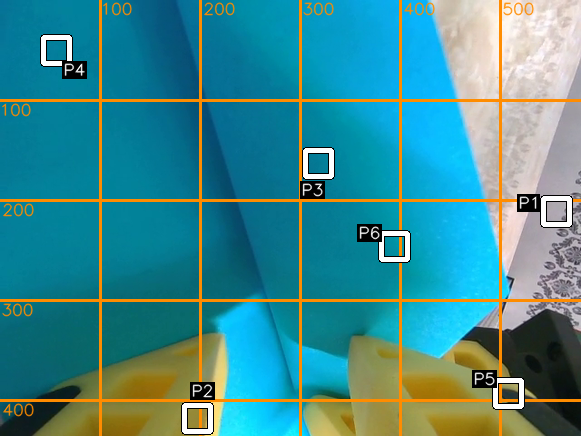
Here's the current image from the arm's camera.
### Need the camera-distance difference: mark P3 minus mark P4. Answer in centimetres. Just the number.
2.6

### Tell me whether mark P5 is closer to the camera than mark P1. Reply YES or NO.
YES.

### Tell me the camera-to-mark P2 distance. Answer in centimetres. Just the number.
6.7

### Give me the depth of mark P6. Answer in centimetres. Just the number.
8.5

